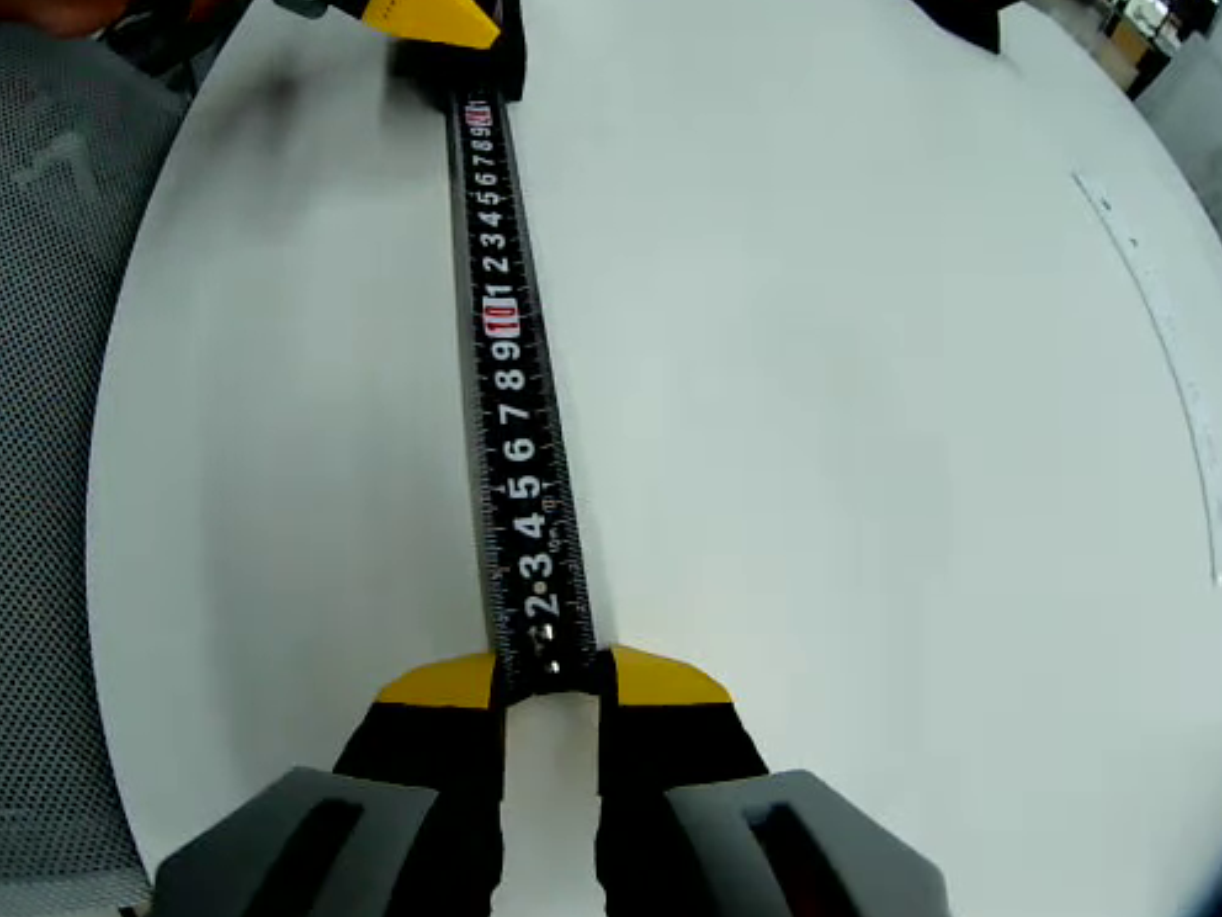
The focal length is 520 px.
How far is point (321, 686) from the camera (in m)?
0.121
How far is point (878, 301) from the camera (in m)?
0.155
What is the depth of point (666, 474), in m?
0.140
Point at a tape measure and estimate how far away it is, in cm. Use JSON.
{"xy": [530, 548], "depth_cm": 11.5}
